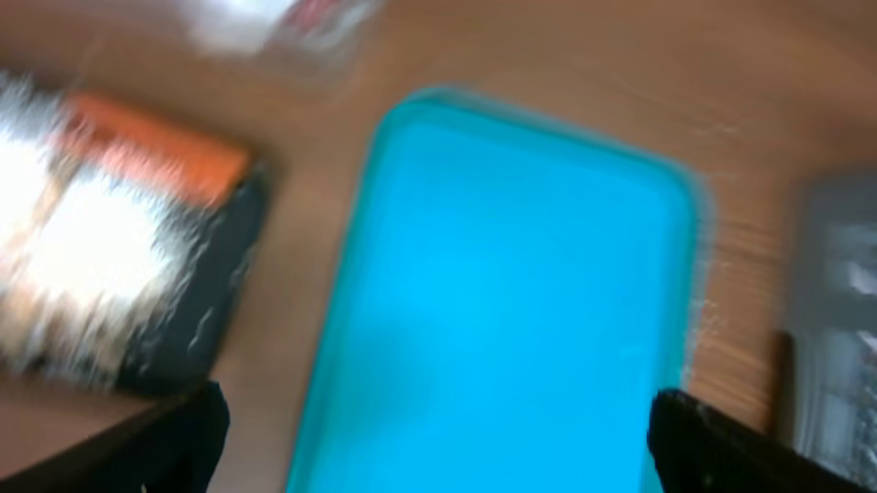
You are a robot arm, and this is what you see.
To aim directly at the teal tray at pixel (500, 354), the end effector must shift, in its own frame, down.
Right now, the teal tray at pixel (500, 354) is 285 millimetres from the gripper tips.
